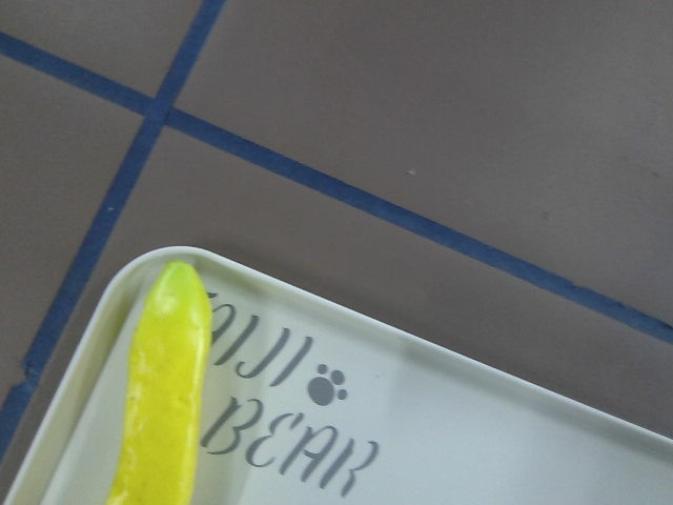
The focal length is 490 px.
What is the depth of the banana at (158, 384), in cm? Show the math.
True size: about 2.9 cm
Endpoints: (127, 380), (200, 391)
Size in pixels = sqrt((200 - 127)^2 + (391 - 380)^2) = 74 px
Depth = focal length * true size / size in pixels = 490 * 2.9 / 74 = 19.2 cm
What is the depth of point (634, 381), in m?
0.26
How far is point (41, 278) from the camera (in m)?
0.22
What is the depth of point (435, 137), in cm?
25.7
